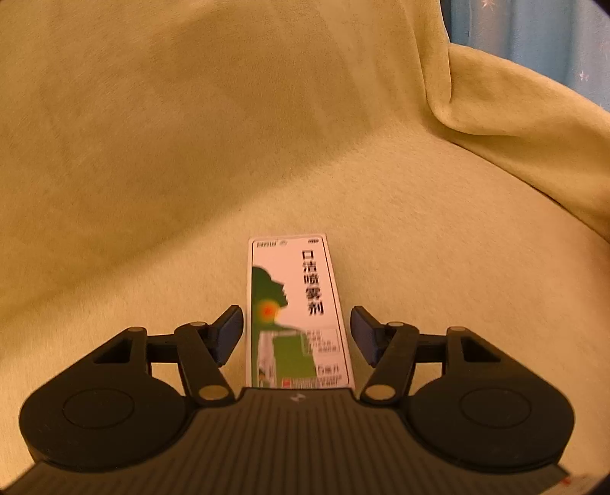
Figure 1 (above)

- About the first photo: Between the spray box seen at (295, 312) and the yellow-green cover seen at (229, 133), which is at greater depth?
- the yellow-green cover
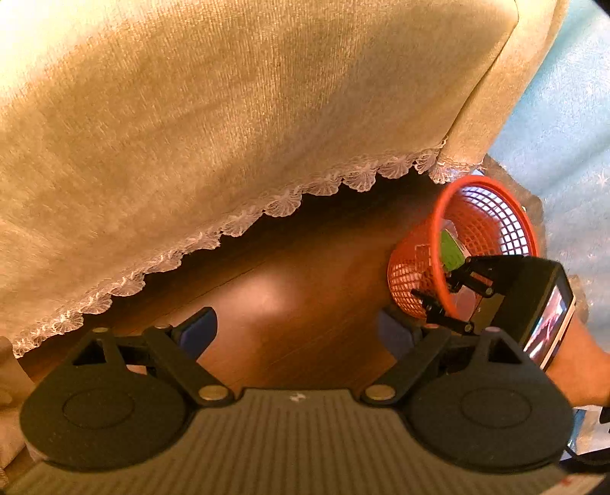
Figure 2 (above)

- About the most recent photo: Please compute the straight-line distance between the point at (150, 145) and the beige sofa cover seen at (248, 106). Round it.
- 6 cm
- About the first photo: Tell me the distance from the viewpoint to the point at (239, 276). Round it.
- 21 cm
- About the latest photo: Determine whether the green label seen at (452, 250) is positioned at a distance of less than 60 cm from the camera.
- yes
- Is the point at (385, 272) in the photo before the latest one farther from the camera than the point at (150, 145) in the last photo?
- yes
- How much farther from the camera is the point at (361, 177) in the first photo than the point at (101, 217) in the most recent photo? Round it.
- 13 cm
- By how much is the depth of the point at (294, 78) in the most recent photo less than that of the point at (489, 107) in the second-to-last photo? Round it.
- 18 cm
